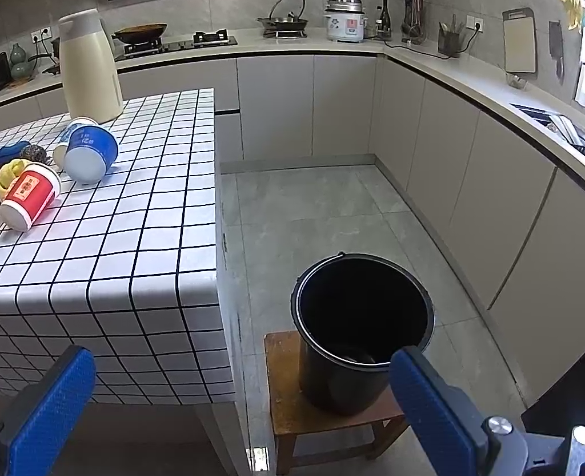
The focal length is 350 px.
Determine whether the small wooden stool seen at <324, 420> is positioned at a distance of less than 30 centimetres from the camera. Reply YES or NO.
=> NO.
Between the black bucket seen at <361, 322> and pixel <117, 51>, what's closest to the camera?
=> black bucket seen at <361, 322>
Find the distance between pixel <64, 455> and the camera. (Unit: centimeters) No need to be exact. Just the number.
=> 82
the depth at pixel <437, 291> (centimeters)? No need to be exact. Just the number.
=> 148
